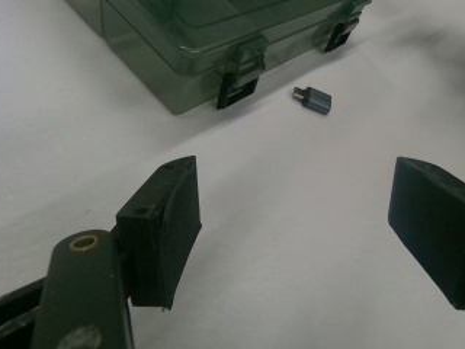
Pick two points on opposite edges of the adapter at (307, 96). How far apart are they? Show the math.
Real span ~ 2.8 cm
Edge pixels: (292, 90), (331, 107)
Apparent span = sqrt((331 - 292)**2 + (107 - 90)**2) = 43 px
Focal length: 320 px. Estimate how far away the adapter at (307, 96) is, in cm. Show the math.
Distance from the camera = focal length * real span / apparent span = 320 * 2.8 / 43 = 20.8 cm
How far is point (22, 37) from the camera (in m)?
0.163
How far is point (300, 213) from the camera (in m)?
0.170
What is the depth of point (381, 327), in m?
0.154
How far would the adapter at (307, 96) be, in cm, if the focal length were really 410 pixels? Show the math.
Distance from the camera = focal length * real span / apparent span = 410 * 2.8 / 43 = 26.7 cm
